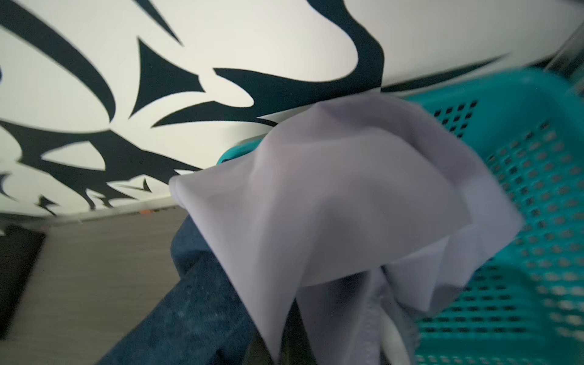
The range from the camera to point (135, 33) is seventeen centimetres.
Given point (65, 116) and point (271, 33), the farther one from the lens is point (65, 116).
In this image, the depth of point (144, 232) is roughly forty-two centimetres.
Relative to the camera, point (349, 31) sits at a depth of seventeen centimetres.
